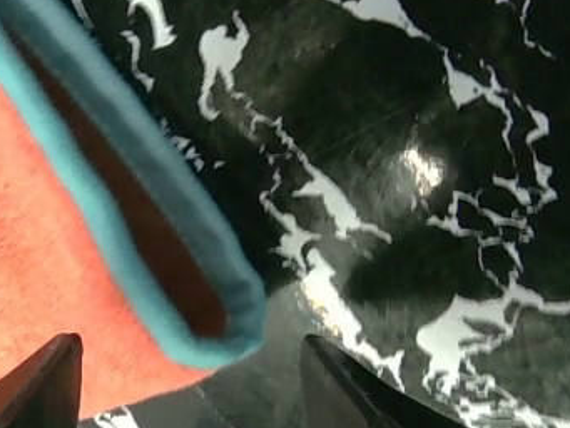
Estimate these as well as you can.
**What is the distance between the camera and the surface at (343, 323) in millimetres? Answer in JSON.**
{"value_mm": 160}

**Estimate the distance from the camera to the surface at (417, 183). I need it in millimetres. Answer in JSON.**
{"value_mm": 133}

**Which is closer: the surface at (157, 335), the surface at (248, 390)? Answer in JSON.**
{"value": "surface at (157, 335)"}

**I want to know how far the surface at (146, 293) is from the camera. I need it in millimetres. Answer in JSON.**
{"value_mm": 153}

